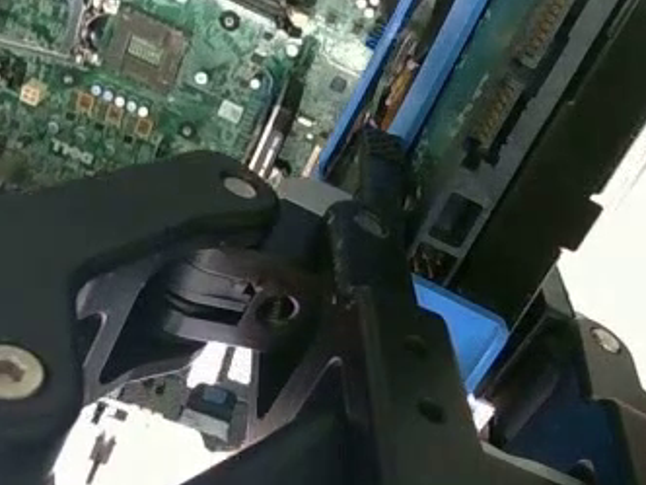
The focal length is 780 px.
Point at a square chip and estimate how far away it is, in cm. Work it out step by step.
Position in the image: (144, 51)
Edges: (111, 34), (180, 66)
Apparent size = sqrt((180 - 111)^2 + (66 - 34)^2) = 76 px
Physical size ≈ 4.2 cm
Depth = focal length * physical size / apparent size = 780 * 4.2 / 76 = 43.1 cm
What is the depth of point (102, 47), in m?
0.445
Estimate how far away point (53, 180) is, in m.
0.492
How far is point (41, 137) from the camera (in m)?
0.476
